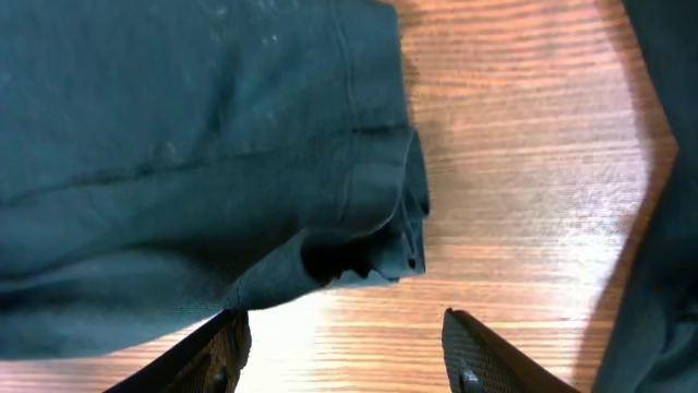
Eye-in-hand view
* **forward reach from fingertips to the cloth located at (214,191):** 100 mm
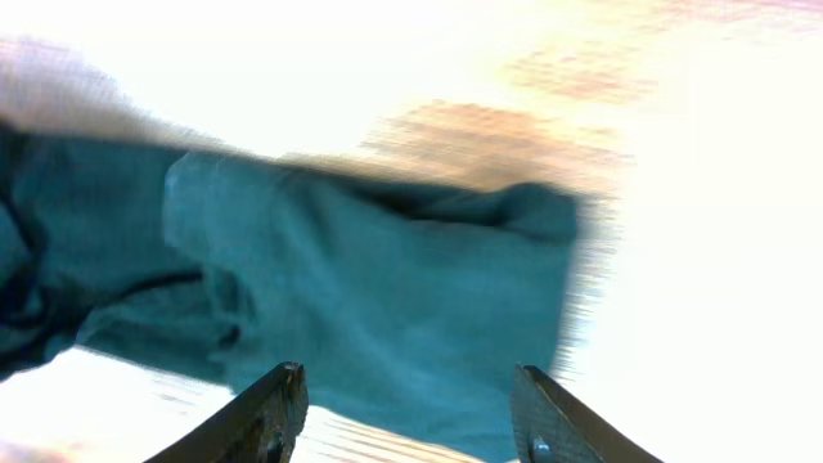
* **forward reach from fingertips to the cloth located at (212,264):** 92 mm
